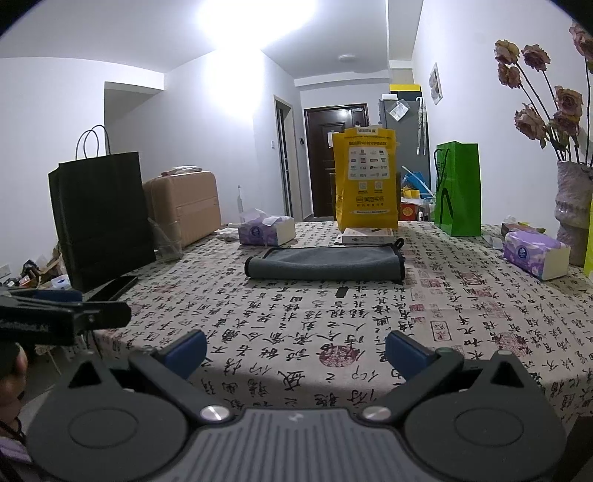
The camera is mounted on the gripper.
> Distance of point x=339, y=98 from the lens?
434.9 centimeters
> What depth would a depth sensor at the camera report for point x=345, y=391?
24.0 centimeters
> Say which is nearer to the lens: point x=478, y=101 or point x=175, y=164.
Point x=478, y=101
> Judging by depth only, is point x=496, y=114 nearer to the viewer than point x=175, y=433?
No
> From where this photo was taken, how far away is point x=131, y=138?
329.7 centimeters
> How far is point x=131, y=138 away from point x=175, y=433?
456.2 centimeters
